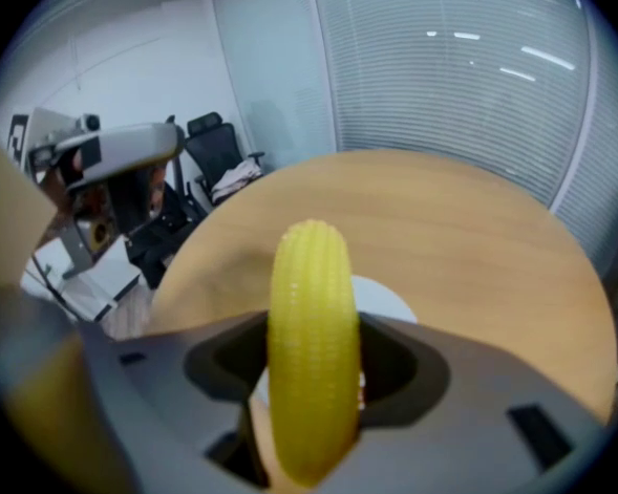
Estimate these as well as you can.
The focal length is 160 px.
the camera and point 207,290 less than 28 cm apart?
Yes
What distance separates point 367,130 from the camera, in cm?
Roughly 62.0 cm
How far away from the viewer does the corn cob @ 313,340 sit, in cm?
Roughly 7.0 cm
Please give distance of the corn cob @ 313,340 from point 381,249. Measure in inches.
Roughly 6.8 in
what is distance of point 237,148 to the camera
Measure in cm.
Roughly 134.1 cm
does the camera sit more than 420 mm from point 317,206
No
